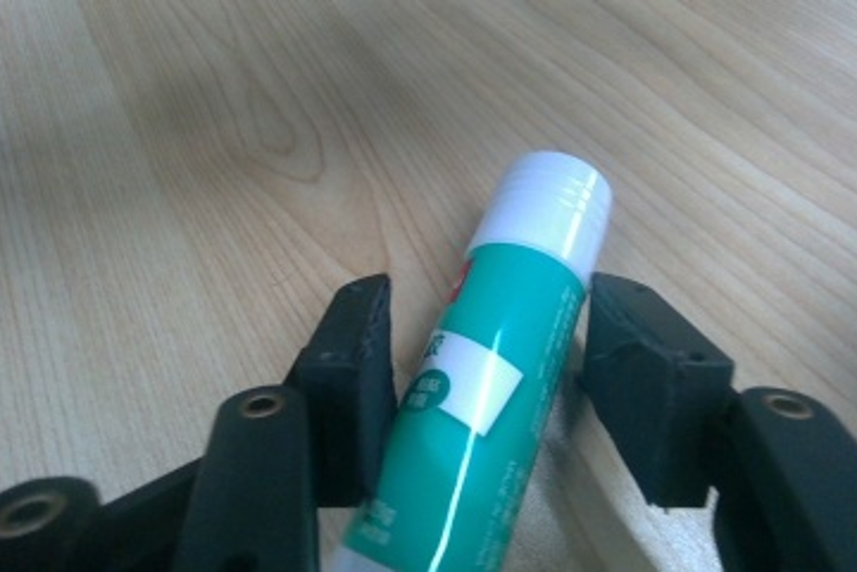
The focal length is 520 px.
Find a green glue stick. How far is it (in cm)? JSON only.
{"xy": [434, 520], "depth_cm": 6.7}
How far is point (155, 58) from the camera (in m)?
0.165
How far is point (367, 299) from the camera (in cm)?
8.4
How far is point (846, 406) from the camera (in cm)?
10.4
